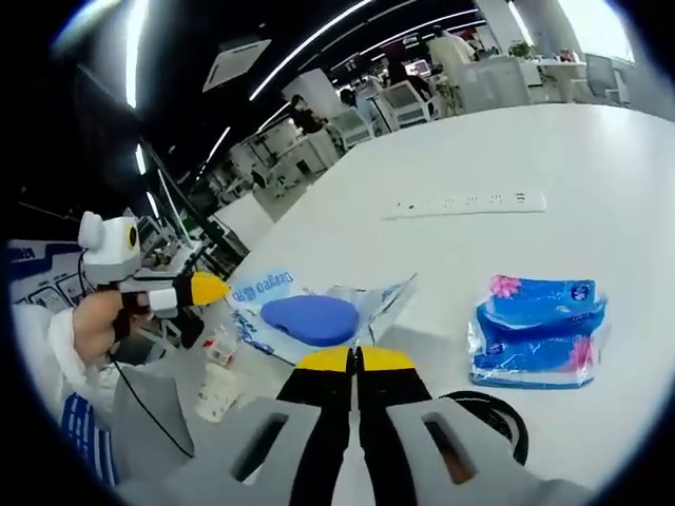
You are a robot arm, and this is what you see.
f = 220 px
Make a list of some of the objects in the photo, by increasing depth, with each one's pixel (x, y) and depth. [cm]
black coiled cable: [489, 409]; 11.2 cm
blue oval object: [313, 320]; 17.6 cm
white power strip: [528, 201]; 24.6 cm
white office chair: [408, 106]; 210.2 cm
computer monitor: [420, 67]; 225.7 cm
white office chair: [353, 130]; 265.8 cm

